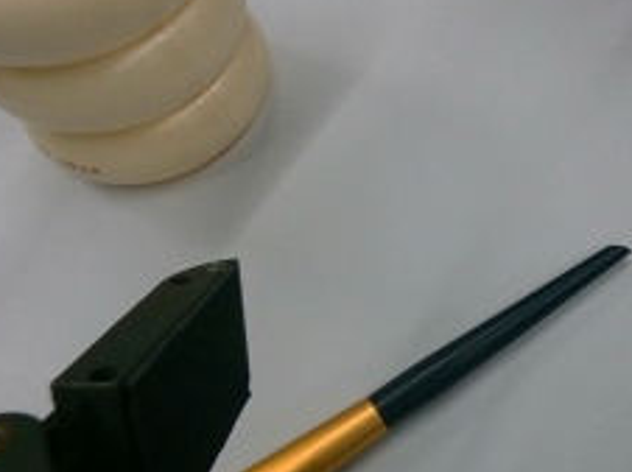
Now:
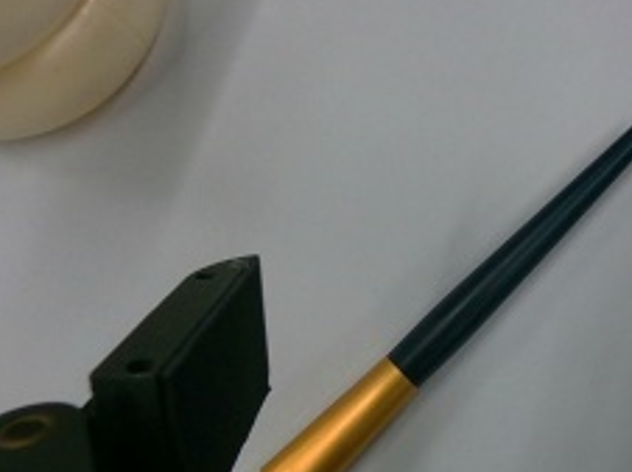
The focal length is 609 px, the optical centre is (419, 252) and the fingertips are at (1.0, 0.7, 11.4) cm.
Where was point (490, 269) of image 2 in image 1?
[469, 339]
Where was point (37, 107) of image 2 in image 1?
[146, 161]
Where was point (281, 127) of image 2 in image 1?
[323, 205]
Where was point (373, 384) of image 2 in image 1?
[349, 418]
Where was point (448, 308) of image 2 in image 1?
[427, 365]
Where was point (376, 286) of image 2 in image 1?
[369, 341]
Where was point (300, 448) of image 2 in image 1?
[277, 460]
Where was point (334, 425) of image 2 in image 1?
[308, 447]
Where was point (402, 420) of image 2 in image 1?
[372, 453]
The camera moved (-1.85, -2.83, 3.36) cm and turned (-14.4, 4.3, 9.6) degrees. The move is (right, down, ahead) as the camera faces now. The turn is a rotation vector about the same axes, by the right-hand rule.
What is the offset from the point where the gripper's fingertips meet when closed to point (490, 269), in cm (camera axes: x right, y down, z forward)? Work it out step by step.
In image 1: (469, 339)
Lens distortion: small
With the camera's turn undone = (469, 339) rotated by (14.4, -4.3, -9.6) degrees = (424, 180)
Disparity in y = 180 - 269 = -89 px
Pixels from centre = 180 - 252 = -72 px
Depth = (focal length * move down - pixels from centre * move ahead) / disparity = (609 * (-2.83) - (-72) * 3.36) / (-89) = (-1723.47 - (-241.92)) / (-89) = -1481.55 / (-89) = 16.6 cm
Right of the camera = (x - centre x) * depth / focal length = (490 - 419) * 16.6 / 609 = 1.9 cm
Down from the camera = (y - centre y) * depth / focal length = (269 - 252) * 16.6 / 609 = 0.5 cm
From the fingertips = (right, down, depth) - fingertips = (1.9, 0.5, 16.6) - (1.0, 0.7, 11.4) = (0.9, -0.2, 5.2) cm
Between the fingers? no
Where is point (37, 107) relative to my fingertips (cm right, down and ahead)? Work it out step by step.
In image 1: (146, 161)
Lens distortion: small
With the camera's turn undone = (146, 161) rotated by (14.4, -4.3, -9.6) degrees = (43, 46)
Disparity in y = 46 - 107 = -61 px
Pixels from centre = 46 - 252 = -206 px
Depth = (focal length * move down - pixels from centre * move ahead) / disparity = (609 * (-2.83) - (-206) * 3.36) / (-61) = (-1723.47 - (-692.16)) / (-61) = -1031.31 / (-61) = 16.9 cm
Right of the camera = (x - centre x) * depth / focal length = (37 - 419) * 16.9 / 609 = -10.6 cm
Down from the camera = (y - centre y) * depth / focal length = (107 - 252) * 16.9 / 609 = -4.0 cm
From the fingertips = (right, down, depth) - fingertips = (-10.6, -4.0, 16.9) - (1.0, 0.7, 11.4) = (-11.6, -4.7, 5.5) cm
Between the fingers? no
